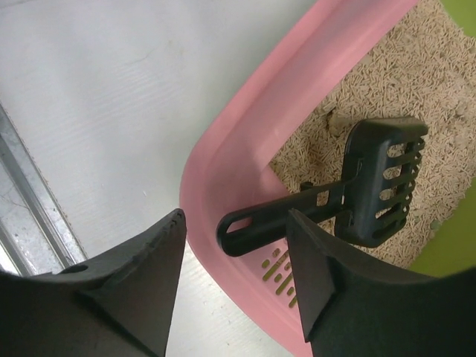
**Would an on-camera flash light the litter at column 416, row 67 more strongly than the slotted pink ledge at column 279, row 271?**
no

**Which way, right or left, is the wrong direction to pan the camera to centre the litter at column 416, row 67?**
left

**Suppose the image is a map with north at the bottom. Is the litter at column 416, row 67 north of the slotted pink ledge at column 279, row 271?**
no

**Slicing the image top to bottom at a point between the litter at column 416, row 67 and the slotted pink ledge at column 279, row 271, would the slotted pink ledge at column 279, row 271 be in the left or right half?**
left

